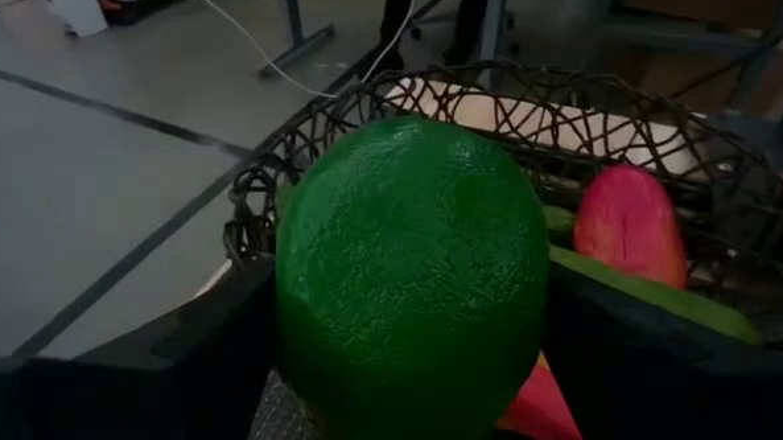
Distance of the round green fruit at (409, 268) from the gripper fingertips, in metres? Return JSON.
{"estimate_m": 0.031}
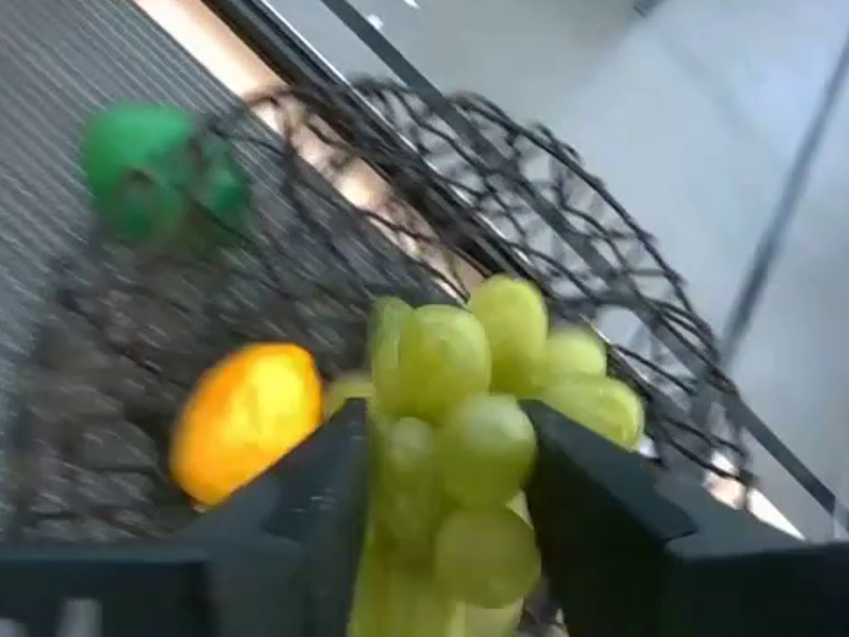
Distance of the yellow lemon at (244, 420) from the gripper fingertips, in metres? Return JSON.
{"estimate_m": 0.148}
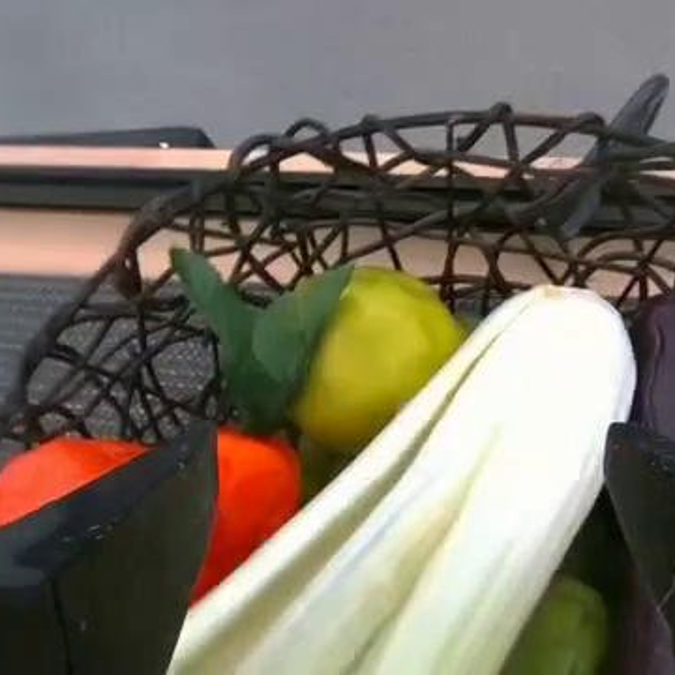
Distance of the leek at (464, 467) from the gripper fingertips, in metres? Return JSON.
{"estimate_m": 0.044}
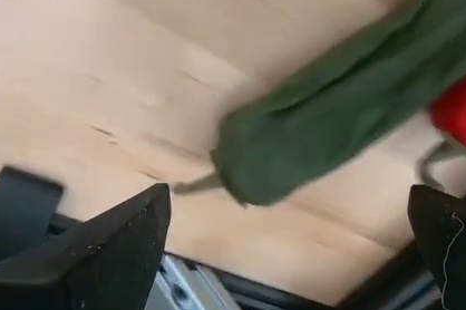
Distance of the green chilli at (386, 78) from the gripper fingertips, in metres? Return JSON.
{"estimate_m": 0.046}
